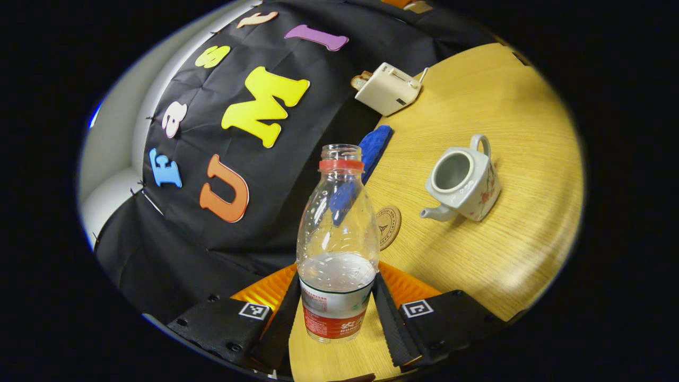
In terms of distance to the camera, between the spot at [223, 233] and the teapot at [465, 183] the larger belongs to the spot at [223, 233].
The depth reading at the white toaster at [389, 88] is 0.37 m.
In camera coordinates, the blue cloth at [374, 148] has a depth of 0.47 m.
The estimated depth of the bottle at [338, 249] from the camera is 0.09 m.
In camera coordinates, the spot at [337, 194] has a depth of 0.10 m.
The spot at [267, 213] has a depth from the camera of 0.64 m.
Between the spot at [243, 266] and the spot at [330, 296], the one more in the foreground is the spot at [330, 296].
